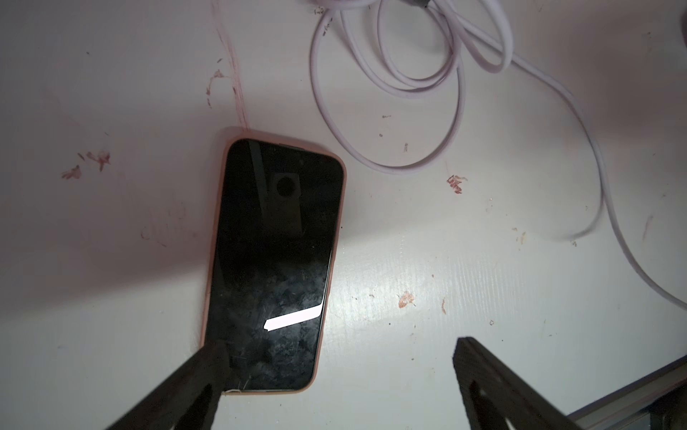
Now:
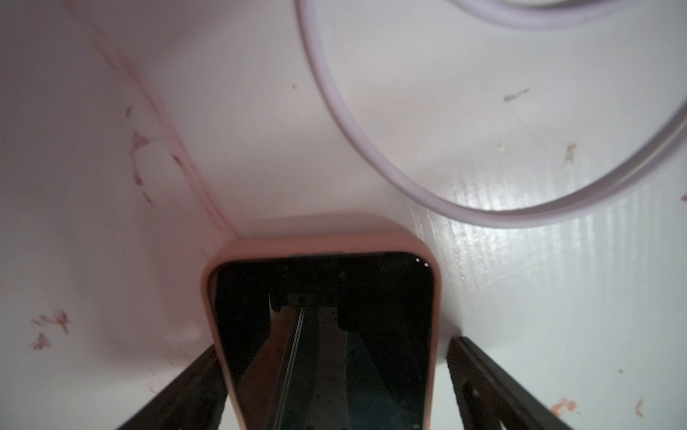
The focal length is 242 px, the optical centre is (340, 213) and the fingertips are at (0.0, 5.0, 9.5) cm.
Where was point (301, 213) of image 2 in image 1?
[286, 136]
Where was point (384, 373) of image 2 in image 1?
[314, 227]
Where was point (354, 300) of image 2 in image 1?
[304, 178]
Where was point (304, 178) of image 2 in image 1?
[292, 119]
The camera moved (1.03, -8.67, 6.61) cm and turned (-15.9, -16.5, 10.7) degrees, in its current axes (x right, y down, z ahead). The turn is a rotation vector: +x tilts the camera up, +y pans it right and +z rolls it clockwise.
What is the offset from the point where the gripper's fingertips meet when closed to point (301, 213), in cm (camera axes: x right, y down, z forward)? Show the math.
Same point in image 1: (286, 136)
Lens distortion: small
With the camera's turn undone = (286, 136) rotated by (15.9, 16.5, -10.7) degrees = (333, 63)
Disparity in y = 63 − 213 = -150 px
Pixels from centre = 63 − 213 = -150 px
Depth = (focal length × move down − pixels from centre × move ahead) ÷ disparity = (242 × (-8.67) − (-150) × 6.61) ÷ (-150) = (-2098.14 − (-991.5)) ÷ (-150) = -1106.64 ÷ (-150) = 7.4 cm
Right of the camera = (x − centre x) × depth ÷ focal length = (301 − 340) × 7.4 ÷ 242 = -1.2 cm
Down from the camera = (y − centre y) × depth ÷ focal length = (213 − 213) × 7.4 ÷ 242 = 0.0 cm
From the fingertips = (right, down, depth) − fingertips = (-1.2, 0.0, 7.4) − (0.0, 5.0, 9.5) = (-1.2, -5.0, -2.1) cm
Would the fingertips close on that exact spot? no
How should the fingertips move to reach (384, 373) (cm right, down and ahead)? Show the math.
Same point in image 1: (314, 227)
Lens distortion: small
With the camera's turn undone = (314, 227) rotated by (15.9, 16.5, -10.7) degrees = (381, 157)
Disparity in y = 157 − 373 = -216 px
Pixels from centre = 157 − 213 = -56 px
Depth = (focal length × move down − pixels from centre × move ahead) ÷ disparity = (242 × (-8.67) − (-56) × 6.61) ÷ (-216) = (-2098.14 − (-370.16)) ÷ (-216) = -1727.98 ÷ (-216) = 8.0 cm
Right of the camera ≈ 1.5 cm
Down from the camera ≈ 5.0 cm
From the fingertips = (right, down, depth) − fingertips = (1.5, 5.0, 8.0) − (0.0, 5.0, 9.5) = (1.5, 0.0, -1.5) cm
Would the fingertips close on that exact spot? yes
